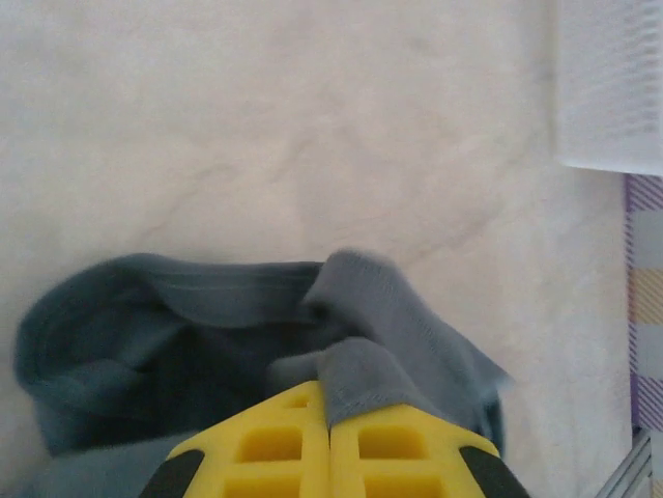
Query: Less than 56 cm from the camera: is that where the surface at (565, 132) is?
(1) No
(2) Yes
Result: 2
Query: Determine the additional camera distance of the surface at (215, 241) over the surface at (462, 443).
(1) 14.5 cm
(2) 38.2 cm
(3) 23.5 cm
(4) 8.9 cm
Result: 1
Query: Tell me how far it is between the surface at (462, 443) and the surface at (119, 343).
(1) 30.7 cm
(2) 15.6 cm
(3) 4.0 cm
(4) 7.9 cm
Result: 2
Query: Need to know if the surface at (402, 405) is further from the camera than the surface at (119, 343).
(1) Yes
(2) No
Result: 2
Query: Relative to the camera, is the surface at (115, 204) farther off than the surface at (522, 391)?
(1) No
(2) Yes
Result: 1
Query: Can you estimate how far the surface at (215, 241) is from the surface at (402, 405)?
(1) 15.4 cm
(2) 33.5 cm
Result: 1
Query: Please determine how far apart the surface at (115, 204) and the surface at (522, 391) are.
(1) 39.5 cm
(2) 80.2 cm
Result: 1
